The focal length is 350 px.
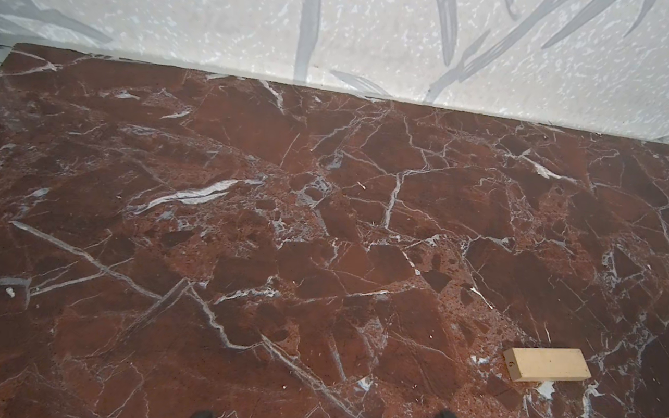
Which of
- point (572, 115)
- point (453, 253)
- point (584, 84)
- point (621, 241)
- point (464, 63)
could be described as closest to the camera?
point (453, 253)

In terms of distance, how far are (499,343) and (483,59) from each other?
38.2cm

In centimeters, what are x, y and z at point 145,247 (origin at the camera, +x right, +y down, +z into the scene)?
(-16.6, 3.2, 30.2)

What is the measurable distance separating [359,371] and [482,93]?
0.460m

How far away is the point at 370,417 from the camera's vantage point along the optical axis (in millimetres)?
266

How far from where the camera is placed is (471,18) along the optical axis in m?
0.483

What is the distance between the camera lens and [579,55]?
538 mm

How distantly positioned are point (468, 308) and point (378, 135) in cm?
23.0

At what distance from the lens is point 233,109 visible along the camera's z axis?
1.404 feet

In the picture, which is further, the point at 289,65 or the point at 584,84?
the point at 584,84

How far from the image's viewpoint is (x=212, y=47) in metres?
0.475

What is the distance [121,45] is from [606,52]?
681mm

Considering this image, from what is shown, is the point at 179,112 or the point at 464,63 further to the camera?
the point at 464,63

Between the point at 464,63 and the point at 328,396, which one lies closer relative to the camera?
the point at 328,396

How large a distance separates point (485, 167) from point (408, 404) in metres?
0.317

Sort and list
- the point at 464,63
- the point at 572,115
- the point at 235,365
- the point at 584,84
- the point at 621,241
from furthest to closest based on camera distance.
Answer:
1. the point at 572,115
2. the point at 584,84
3. the point at 464,63
4. the point at 621,241
5. the point at 235,365

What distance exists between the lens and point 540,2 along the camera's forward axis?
0.477 m

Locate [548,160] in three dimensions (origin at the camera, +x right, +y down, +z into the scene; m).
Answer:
(0.310, -0.065, 0.522)

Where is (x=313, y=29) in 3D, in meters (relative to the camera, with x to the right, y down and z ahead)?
(-0.028, -0.217, 0.473)

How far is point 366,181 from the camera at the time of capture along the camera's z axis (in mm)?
410

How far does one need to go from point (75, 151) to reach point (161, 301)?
0.587 feet

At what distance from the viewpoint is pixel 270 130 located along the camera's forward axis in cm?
42.1

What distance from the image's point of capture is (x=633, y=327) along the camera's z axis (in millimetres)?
382
